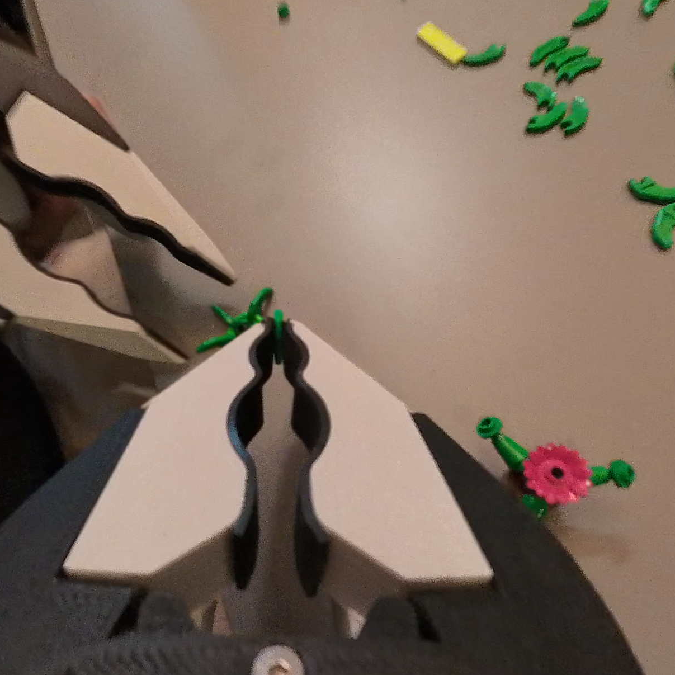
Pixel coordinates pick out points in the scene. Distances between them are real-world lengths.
Measured point to point, pixel x=74, y=618 and pixel x=218, y=195 are 8.5 inches apart.
Pixel x=411, y=288 appears at a camera distance of 7.6 inches.
Of pixel x=362, y=482 and pixel x=74, y=618, the more distant from the viewpoint is pixel x=362, y=482.
Between pixel x=218, y=195 and pixel x=567, y=178, the one closer to the camera is pixel x=567, y=178.
